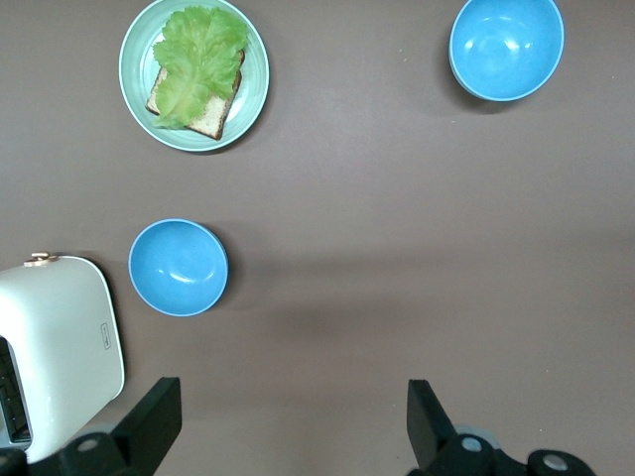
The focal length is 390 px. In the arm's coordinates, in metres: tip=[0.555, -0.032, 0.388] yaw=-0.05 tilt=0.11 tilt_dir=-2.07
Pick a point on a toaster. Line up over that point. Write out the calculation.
Toaster: at (61, 346)
Going straight down, the gripper lands at: (326, 234)
Error right in the picture ≈ -0.316 m
Error up in the picture ≈ -0.111 m
Picture right, in the arm's axes = (cos(yaw), sin(yaw)) = (cos(-0.05), sin(-0.05)) = (0.999, -0.050)
Picture up, in the arm's axes = (-sin(yaw), cos(yaw)) = (0.050, 0.999)
Move = error right × picture right + error up × picture up = -0.316 × (0.999, -0.050) + (-0.111) × (0.050, 0.999) = (-0.321, -0.095) m
New position = tip + move = (0.555, -0.032) + (-0.321, -0.095) = (0.234, -0.127) m
Length of the move = √((-0.321)² + (-0.095)²) = 0.335 m
Already lined up (within 0.02 m)? 0.335 ≥ 0.02, so no
